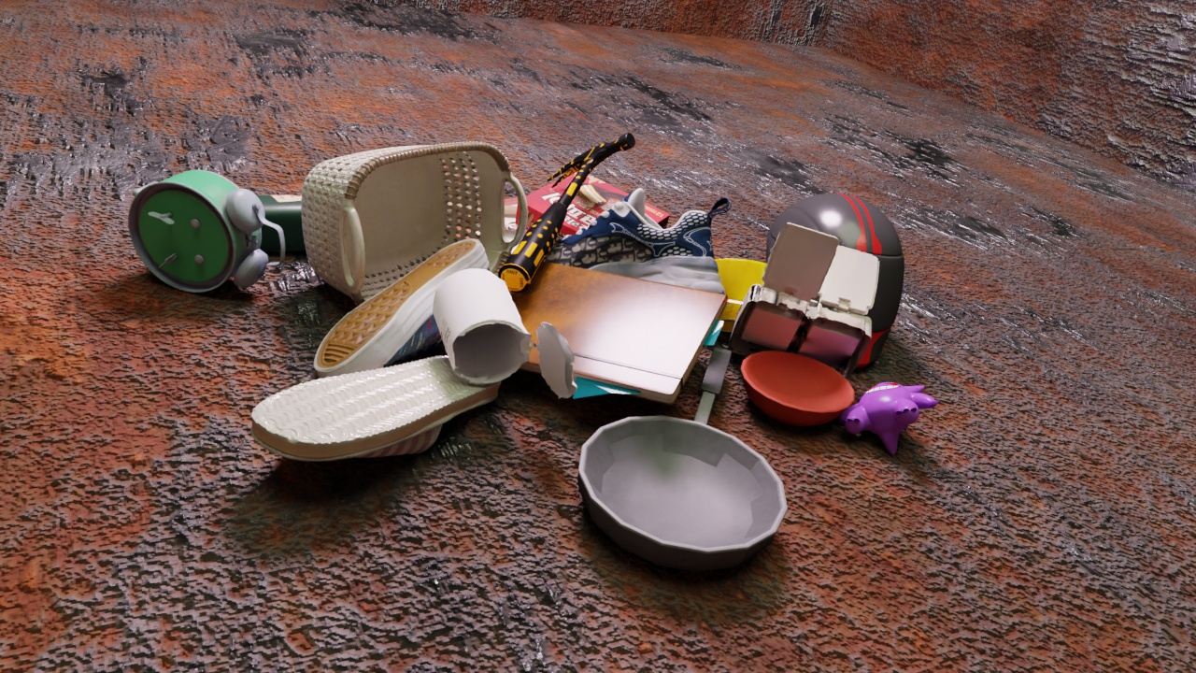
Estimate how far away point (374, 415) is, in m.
0.733
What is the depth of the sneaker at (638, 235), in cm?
99.9
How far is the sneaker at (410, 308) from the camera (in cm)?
88.1
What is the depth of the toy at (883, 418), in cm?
90.0
